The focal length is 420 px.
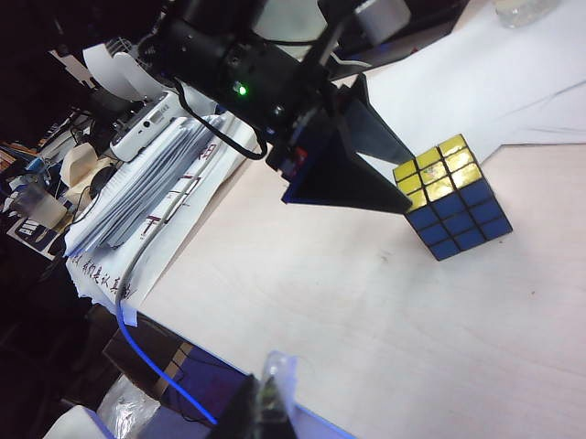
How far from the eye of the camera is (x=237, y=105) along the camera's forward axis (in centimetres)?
28.0

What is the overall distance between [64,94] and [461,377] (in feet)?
4.323

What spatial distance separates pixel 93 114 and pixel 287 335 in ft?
3.983

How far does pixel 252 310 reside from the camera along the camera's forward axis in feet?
1.395

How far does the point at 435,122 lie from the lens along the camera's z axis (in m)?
0.433

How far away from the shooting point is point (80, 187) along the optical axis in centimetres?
109.9

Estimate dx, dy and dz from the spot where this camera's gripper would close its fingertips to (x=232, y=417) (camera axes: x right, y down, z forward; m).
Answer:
(-0.004, 0.002, -0.014)

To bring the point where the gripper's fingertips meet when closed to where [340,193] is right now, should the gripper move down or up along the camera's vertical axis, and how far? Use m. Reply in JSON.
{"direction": "up", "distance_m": 0.053}

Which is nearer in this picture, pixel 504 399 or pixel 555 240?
pixel 504 399

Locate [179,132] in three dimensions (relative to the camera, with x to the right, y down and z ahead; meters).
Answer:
(-0.208, -0.152, 0.735)

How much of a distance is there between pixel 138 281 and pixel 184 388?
21.67 inches

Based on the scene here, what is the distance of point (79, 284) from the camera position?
2.556ft

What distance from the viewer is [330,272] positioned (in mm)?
389

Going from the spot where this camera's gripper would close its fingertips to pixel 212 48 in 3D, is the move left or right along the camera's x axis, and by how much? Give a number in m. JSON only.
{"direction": "left", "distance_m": 0.045}

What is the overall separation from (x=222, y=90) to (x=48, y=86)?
1142 millimetres

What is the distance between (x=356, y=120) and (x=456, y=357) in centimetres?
19.0

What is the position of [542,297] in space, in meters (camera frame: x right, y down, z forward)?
(0.149, 0.048, 0.255)

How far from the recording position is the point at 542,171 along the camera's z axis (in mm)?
313

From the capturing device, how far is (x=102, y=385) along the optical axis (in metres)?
1.495

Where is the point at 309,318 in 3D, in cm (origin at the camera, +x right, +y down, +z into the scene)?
(0.9, 8.9, 36.8)

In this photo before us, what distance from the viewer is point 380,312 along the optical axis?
324 mm

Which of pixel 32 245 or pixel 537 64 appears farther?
pixel 32 245

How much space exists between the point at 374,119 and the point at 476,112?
13.0cm

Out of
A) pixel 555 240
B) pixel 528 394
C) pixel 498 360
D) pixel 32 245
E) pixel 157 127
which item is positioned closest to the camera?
pixel 528 394

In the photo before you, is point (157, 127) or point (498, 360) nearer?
point (498, 360)

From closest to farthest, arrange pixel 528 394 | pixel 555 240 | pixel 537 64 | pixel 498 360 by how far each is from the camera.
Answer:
pixel 528 394 < pixel 498 360 < pixel 555 240 < pixel 537 64

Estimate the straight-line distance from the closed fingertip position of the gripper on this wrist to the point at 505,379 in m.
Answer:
0.199
